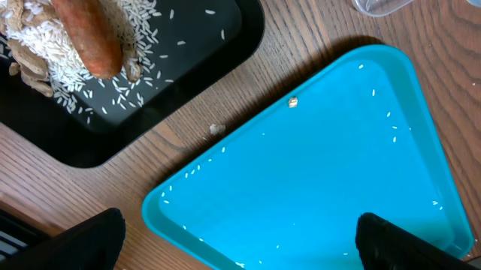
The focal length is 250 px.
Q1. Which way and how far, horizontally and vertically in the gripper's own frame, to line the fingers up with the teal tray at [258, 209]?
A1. Right 2.0 cm, down 13.4 cm

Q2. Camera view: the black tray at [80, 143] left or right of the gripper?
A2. Left

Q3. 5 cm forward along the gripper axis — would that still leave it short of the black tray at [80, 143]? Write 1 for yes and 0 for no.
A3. 1

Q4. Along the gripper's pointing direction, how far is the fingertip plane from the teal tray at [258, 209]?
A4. 15.1 cm

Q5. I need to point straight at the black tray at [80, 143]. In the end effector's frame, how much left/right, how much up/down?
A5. Left 13.6 cm, down 2.4 cm

